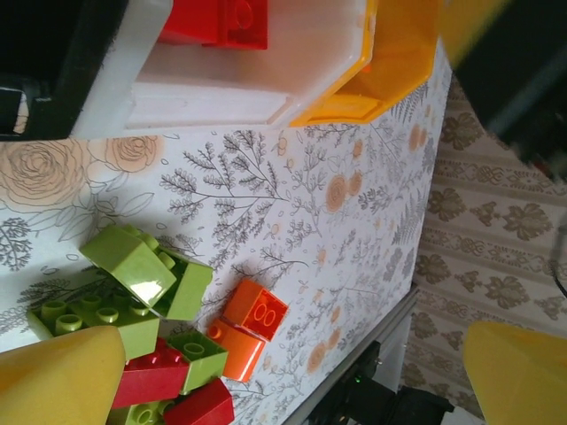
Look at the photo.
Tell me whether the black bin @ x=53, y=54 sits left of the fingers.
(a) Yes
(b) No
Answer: a
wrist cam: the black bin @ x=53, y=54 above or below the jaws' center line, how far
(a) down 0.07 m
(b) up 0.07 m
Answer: b
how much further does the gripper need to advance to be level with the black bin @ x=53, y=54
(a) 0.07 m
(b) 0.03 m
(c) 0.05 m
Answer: b
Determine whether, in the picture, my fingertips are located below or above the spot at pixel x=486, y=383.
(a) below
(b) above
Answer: b
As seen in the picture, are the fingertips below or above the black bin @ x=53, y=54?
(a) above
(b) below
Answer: b
